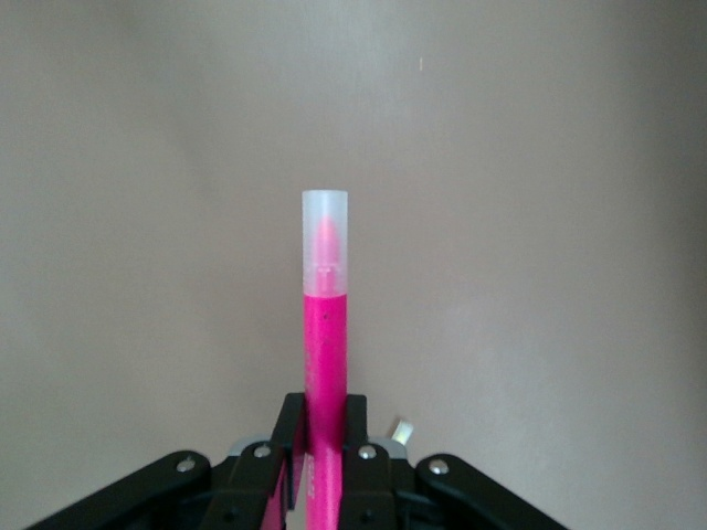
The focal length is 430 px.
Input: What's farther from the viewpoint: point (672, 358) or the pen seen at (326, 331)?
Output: Point (672, 358).
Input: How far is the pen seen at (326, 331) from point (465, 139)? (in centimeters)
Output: About 30 centimeters.
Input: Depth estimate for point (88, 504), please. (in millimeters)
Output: About 97 millimeters.
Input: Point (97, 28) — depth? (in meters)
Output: About 0.36 meters.
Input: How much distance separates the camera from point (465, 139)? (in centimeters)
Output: About 38 centimeters.
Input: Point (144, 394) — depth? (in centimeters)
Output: About 43 centimeters.
